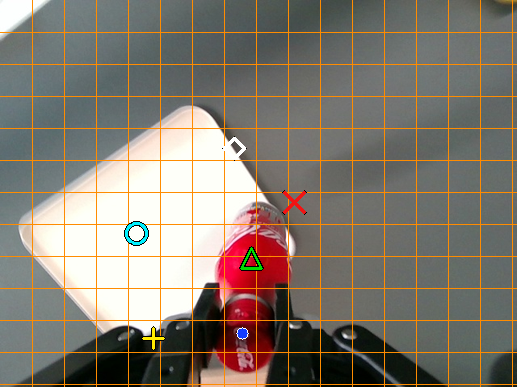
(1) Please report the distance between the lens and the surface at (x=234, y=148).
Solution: 16.7 inches
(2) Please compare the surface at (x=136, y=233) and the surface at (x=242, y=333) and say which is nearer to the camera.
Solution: the surface at (x=242, y=333)
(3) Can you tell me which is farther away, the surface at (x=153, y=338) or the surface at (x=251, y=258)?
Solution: the surface at (x=251, y=258)
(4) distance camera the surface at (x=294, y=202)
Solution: 17.4 inches
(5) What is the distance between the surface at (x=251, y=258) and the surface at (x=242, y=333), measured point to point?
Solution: 1.9 inches
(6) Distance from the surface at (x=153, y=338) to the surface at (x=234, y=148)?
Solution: 13.2 inches
